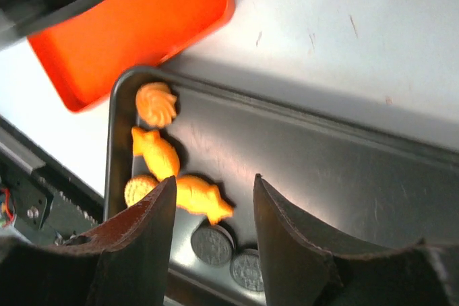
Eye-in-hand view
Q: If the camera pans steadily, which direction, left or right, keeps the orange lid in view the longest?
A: left
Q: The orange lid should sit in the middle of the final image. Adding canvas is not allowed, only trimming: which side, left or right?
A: right
